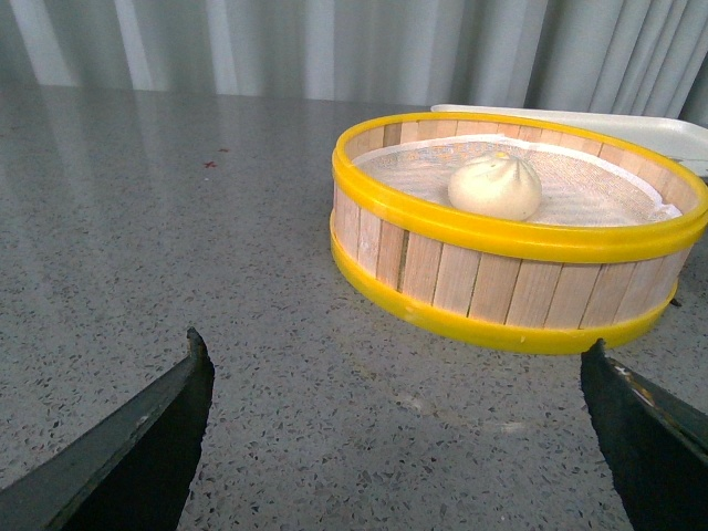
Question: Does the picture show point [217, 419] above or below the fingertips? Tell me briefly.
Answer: Point [217, 419] appears below the fingertips in the picture.

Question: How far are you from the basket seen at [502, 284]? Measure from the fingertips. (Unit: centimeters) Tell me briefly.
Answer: Estimated at 11.6 cm.

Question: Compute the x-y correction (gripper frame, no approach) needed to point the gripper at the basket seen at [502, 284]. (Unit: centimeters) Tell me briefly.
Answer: It's 5.9 cm to the right and 3.6 cm down.

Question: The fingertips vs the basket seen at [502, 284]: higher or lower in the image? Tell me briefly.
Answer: The fingertips are lower in the image.

